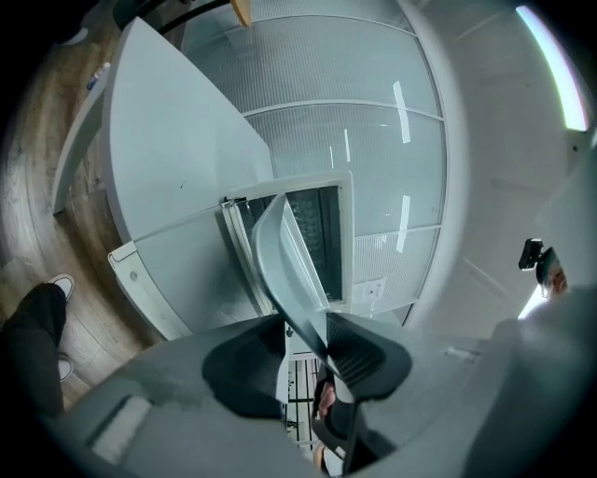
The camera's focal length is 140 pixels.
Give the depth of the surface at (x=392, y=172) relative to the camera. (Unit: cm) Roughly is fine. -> Along the camera's viewing axis, the surface at (x=392, y=172) is 95 cm out.
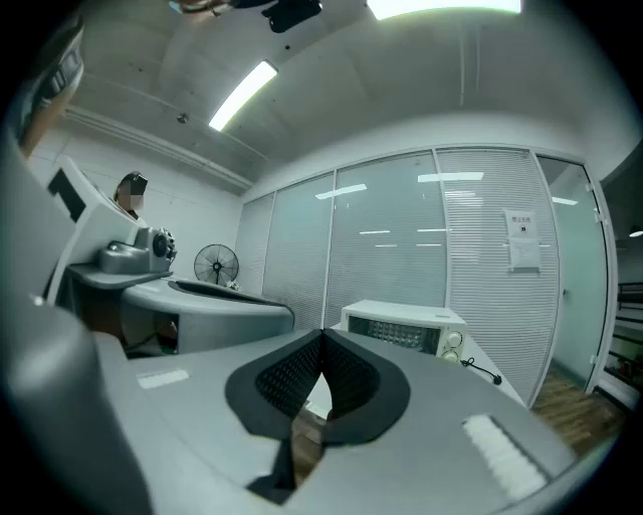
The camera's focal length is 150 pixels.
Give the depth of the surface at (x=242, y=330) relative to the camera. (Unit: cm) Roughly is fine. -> Along the camera's viewing axis, the surface at (x=242, y=330) is 7 cm out.
